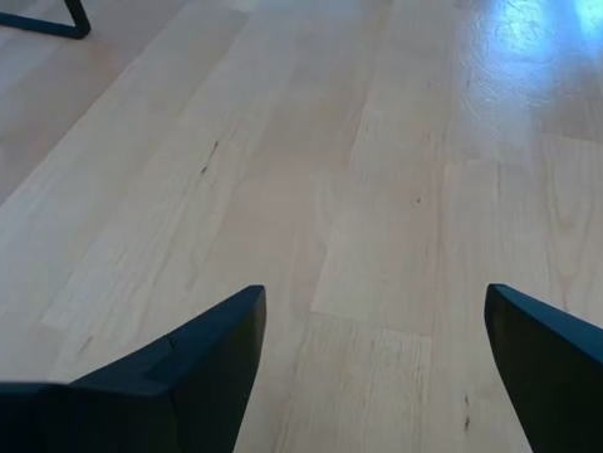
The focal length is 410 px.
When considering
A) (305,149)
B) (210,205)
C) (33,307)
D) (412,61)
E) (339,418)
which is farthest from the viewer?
(412,61)

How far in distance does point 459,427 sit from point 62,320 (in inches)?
5.74

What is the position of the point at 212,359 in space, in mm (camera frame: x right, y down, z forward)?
(-16, 24, 75)

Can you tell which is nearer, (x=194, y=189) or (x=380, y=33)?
(x=194, y=189)

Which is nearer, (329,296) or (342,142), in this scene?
(329,296)

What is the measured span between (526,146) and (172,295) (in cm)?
19.2

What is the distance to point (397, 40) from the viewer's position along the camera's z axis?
271mm

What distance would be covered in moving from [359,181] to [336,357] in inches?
3.40

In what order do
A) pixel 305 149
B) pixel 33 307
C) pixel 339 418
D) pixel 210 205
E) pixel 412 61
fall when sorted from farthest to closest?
pixel 412 61 → pixel 305 149 → pixel 210 205 → pixel 33 307 → pixel 339 418

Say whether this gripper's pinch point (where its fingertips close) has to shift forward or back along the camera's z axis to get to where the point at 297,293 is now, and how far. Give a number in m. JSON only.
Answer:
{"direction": "forward", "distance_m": 0.052}

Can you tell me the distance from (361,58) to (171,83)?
11.7cm

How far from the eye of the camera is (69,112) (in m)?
0.223

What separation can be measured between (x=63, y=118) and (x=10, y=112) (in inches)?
1.10

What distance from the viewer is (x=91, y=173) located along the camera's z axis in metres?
0.198

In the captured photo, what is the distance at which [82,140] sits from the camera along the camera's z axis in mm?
211

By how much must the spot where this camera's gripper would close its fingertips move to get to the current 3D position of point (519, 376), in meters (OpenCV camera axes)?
(0.029, 0.012, -0.024)

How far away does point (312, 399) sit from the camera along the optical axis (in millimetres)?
137

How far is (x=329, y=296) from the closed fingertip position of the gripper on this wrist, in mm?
53

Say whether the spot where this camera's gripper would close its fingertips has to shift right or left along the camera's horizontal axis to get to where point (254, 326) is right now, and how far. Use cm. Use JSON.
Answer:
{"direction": "left", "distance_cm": 3.0}

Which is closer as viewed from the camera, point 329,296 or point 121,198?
point 329,296

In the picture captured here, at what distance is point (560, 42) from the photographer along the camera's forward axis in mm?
276

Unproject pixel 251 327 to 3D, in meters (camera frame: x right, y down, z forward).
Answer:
(-0.011, 0.023, 0.094)

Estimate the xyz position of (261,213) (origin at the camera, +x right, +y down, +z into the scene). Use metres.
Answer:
(-0.017, -0.006, 0.184)

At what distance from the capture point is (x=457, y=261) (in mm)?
169

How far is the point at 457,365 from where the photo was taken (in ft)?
0.469

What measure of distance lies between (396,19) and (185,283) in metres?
0.240

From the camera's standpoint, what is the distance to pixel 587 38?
280 mm
